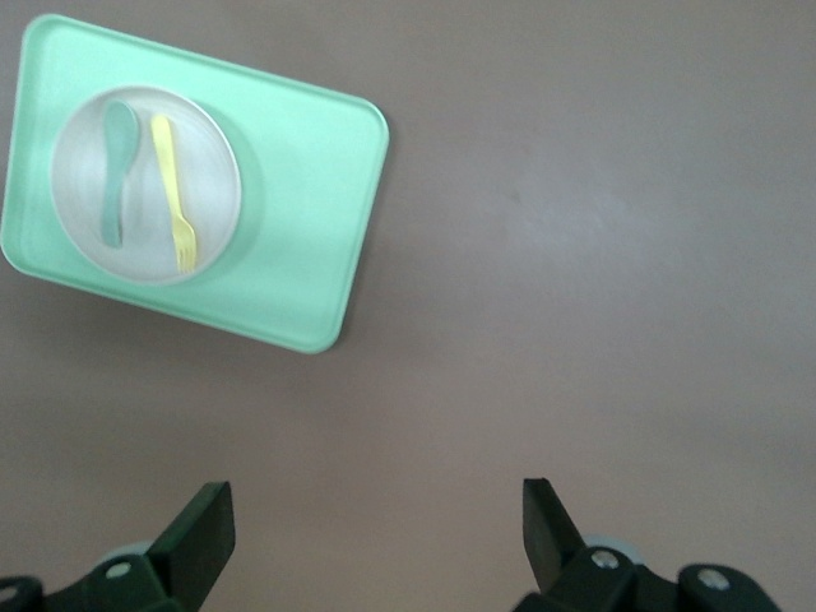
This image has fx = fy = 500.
What's the fingertip-to-target distance if the target is the tray at <307, 143>, in centimetres? Estimated at 42.0 cm.
Measure the gap from the fingertips to the fork at <185, 245>. Give it in centimetres. Distance is 44.2 cm.
